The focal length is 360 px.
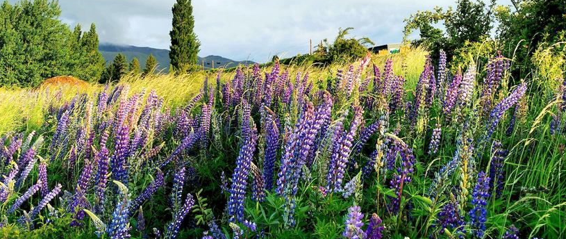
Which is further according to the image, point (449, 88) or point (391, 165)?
point (449, 88)

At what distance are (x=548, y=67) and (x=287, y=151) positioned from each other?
406 centimetres

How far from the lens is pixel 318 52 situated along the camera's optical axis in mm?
12915

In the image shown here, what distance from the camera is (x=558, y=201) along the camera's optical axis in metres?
2.38

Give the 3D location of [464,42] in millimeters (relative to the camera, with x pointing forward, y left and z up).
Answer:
(5979, -3107, 1322)

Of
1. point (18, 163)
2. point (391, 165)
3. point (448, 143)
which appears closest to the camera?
point (391, 165)

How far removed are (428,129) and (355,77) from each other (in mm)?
972

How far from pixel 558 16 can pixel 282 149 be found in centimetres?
493

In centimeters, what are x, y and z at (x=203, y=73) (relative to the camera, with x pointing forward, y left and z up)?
(1325, 293, 170)

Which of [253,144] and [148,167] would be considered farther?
[148,167]

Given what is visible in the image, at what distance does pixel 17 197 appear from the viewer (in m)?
3.05

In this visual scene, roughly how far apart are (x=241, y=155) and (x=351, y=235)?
88 cm

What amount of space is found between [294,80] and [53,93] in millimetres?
6535

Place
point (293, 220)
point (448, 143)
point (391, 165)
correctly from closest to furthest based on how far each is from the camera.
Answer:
point (293, 220) < point (391, 165) < point (448, 143)

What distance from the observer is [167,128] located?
14.3 feet

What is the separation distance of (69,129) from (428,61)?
4.98 m

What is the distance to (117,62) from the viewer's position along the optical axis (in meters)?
47.9

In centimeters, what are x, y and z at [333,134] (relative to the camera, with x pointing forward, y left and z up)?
(230, -33, -10)

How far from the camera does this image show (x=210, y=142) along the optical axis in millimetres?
4168

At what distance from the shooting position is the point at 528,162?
283cm

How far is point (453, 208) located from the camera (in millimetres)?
1848

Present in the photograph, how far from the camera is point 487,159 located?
9.43 feet

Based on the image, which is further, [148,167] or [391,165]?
[148,167]
